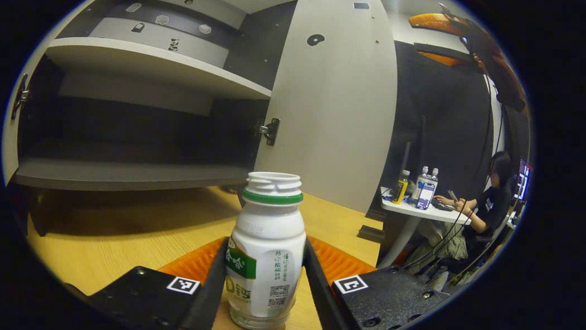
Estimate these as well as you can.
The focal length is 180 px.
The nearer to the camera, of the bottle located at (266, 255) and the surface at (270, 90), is the bottle located at (266, 255).
